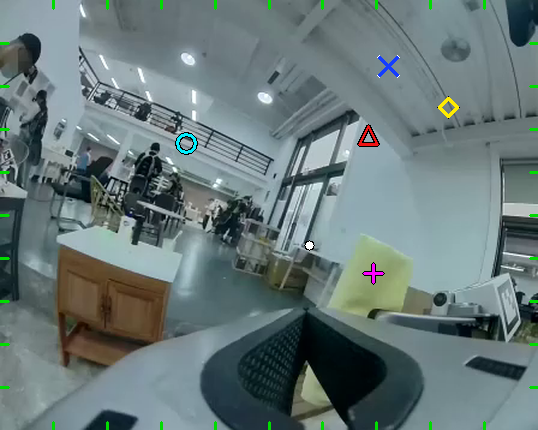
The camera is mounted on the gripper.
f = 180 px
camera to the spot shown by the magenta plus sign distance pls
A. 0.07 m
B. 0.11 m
B
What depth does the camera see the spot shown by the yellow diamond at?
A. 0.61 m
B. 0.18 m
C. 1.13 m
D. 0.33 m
C
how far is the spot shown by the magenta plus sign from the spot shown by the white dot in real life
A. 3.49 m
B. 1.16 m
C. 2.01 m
A
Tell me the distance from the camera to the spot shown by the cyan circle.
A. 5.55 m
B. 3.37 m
A
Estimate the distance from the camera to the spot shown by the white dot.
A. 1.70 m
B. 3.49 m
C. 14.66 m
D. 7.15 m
B
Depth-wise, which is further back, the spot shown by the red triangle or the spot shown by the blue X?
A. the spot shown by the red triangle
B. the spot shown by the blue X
A
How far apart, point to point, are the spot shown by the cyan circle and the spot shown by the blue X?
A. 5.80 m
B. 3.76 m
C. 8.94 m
A
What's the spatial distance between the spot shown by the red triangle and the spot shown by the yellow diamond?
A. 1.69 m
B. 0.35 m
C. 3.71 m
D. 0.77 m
A
